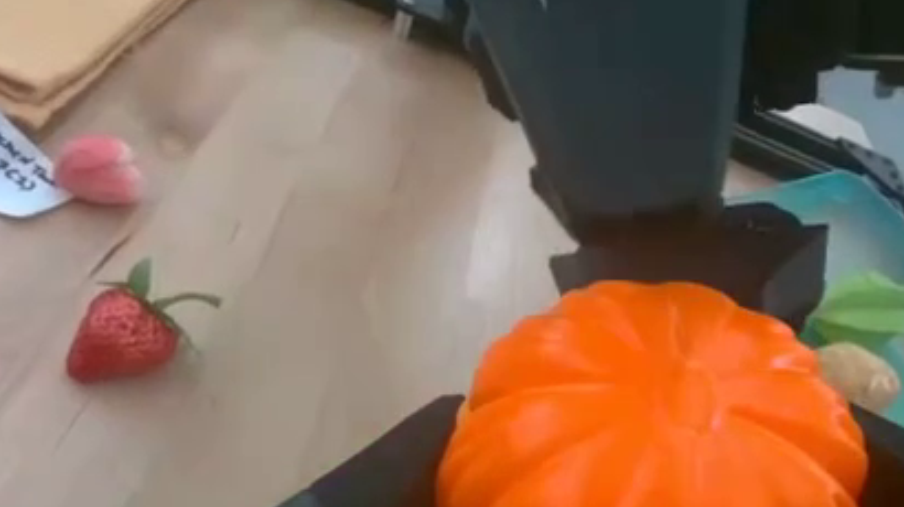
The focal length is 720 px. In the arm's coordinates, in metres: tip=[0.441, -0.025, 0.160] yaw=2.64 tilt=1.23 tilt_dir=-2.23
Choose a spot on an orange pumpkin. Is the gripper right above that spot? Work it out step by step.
Orange pumpkin: at (655, 488)
Where the gripper would land: (629, 438)
Offset right in the picture ≈ -0.009 m, after correcting for the viewing angle (in raw pixels, the point is right of the landing spot)
Offset up in the picture ≈ -0.023 m
Picture right, in the arm's axes = (cos(yaw), sin(yaw)) = (cos(2.64), sin(2.64)) = (-0.877, 0.481)
Picture up, in the arm's axes = (-sin(yaw), cos(yaw)) = (-0.481, -0.877)
Move = offset right × picture right + offset up × picture up = -0.009 × (-0.877, 0.481) + (-0.023) × (-0.481, -0.877) = (0.019, 0.016) m
Goal = tip + move = (0.441, -0.025) + (0.019, 0.016) = (0.460, -0.009) m
Length of the move = √(0.019² + 0.016²) = 0.025 m
Lined up (within 0.02 m)? 0.025 ≥ 0.02, so no
